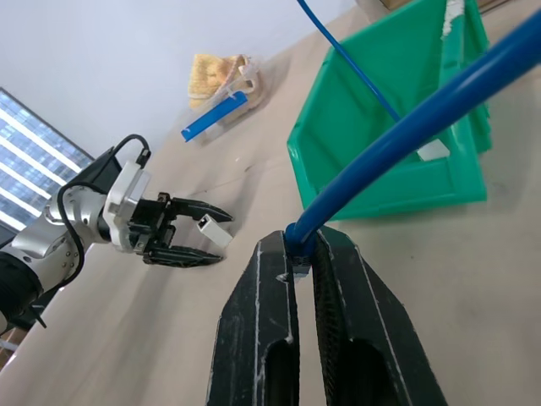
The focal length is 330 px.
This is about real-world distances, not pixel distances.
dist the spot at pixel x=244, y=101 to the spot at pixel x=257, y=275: 51.0 cm
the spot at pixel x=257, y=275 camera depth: 7.1 cm
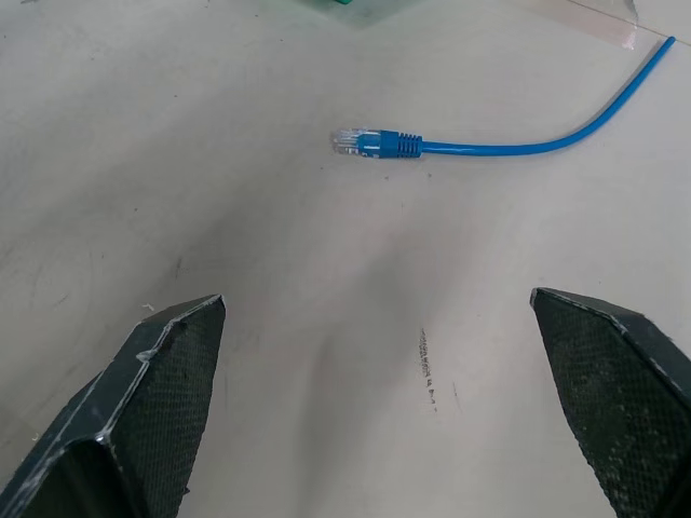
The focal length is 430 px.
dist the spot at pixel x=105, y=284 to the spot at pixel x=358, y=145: 12.2 cm
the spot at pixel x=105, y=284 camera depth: 15.9 cm
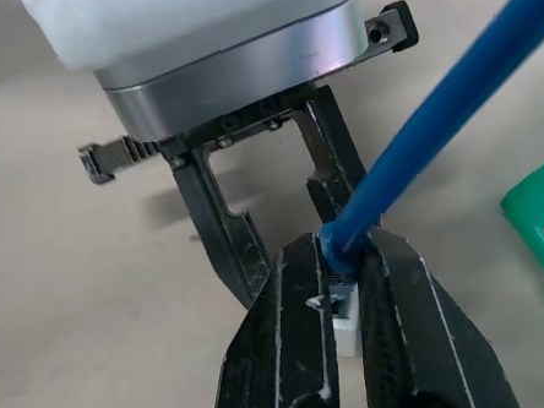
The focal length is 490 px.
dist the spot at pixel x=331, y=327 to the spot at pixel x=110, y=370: 10.2 cm
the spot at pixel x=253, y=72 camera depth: 9.8 cm
